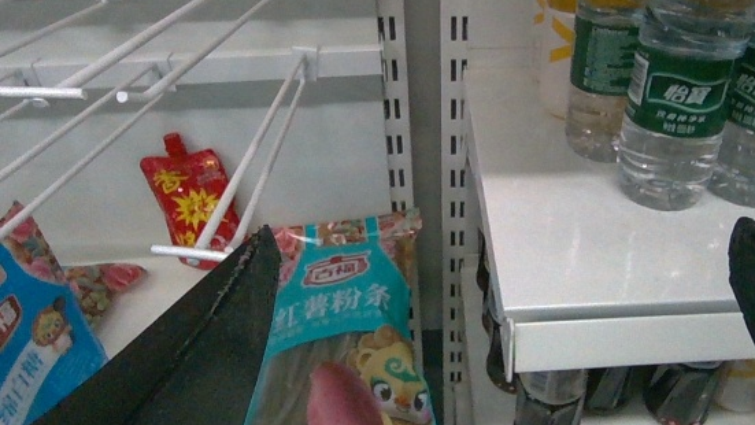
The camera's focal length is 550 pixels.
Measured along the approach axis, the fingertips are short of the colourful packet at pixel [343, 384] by 230 millimetres.
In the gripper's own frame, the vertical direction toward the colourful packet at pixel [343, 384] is down.
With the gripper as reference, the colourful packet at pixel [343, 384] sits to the left.
